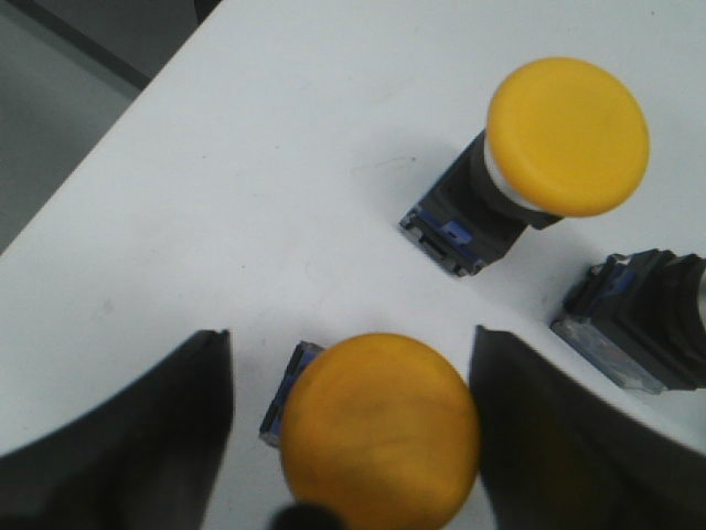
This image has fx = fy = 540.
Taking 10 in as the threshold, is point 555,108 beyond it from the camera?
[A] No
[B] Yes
[A] No
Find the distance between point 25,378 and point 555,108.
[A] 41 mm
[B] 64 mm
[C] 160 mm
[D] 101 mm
[C] 160 mm
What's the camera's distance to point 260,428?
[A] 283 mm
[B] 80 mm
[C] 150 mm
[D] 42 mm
[C] 150 mm
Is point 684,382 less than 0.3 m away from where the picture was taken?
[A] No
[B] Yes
[B] Yes
